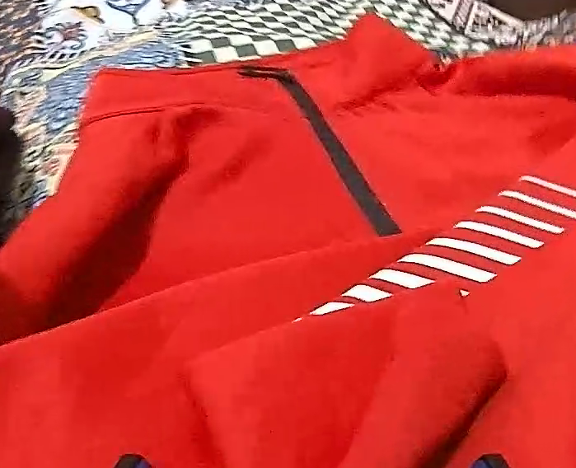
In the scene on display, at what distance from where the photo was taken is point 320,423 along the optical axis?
14.4cm

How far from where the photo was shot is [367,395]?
14.9 cm

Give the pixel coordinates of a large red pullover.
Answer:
[278,312]

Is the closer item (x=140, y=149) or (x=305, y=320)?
(x=305, y=320)

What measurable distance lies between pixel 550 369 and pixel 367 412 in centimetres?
6.2

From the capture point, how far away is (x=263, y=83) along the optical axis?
12.31 inches

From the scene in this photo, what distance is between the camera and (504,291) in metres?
0.17

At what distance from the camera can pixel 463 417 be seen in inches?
5.44

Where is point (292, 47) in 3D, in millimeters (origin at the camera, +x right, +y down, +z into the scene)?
(2, -139, 358)

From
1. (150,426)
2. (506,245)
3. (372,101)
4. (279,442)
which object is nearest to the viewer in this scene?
(279,442)

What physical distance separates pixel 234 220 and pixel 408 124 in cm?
12.3

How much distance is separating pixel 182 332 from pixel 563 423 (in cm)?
13.9

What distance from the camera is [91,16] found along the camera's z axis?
0.48 meters

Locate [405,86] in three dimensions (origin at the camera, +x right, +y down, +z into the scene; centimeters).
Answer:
(7.7, -10.1, 32.5)

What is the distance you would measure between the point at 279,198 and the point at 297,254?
0.05m

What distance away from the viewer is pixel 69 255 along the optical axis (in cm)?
20.9

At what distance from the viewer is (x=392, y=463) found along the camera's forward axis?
0.13 m

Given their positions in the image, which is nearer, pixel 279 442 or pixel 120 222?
pixel 279 442
